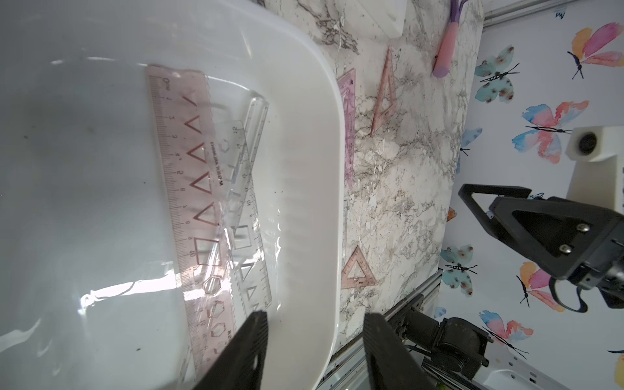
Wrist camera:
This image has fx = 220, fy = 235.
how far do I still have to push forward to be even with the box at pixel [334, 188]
Approximately 8.7 centimeters
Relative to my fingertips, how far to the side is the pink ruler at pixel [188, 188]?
Left 8.1 centimeters
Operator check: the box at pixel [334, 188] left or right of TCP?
Right
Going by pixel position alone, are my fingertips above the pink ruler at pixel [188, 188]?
No
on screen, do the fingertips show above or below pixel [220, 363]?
Above
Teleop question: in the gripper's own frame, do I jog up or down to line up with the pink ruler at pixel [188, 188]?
Up
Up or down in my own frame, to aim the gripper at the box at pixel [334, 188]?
Up
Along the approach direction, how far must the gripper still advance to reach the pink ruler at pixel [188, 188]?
Approximately 6.7 centimeters
